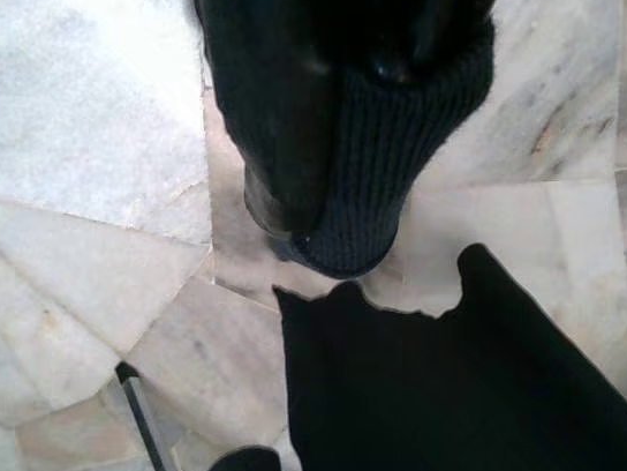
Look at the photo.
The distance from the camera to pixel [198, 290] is 71.8cm.
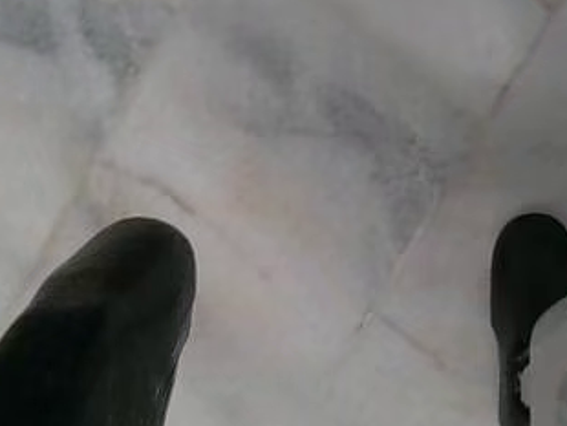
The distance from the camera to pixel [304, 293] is 62.9cm.
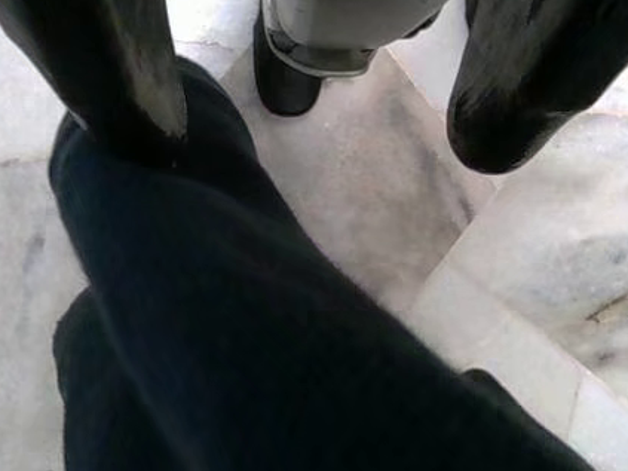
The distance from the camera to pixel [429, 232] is 65.2cm.
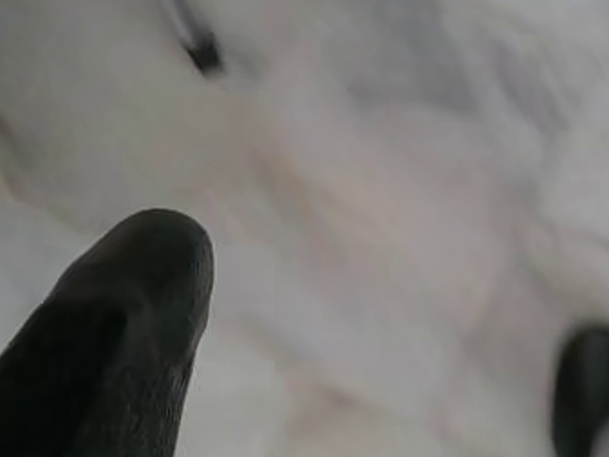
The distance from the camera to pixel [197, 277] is 9.9cm.
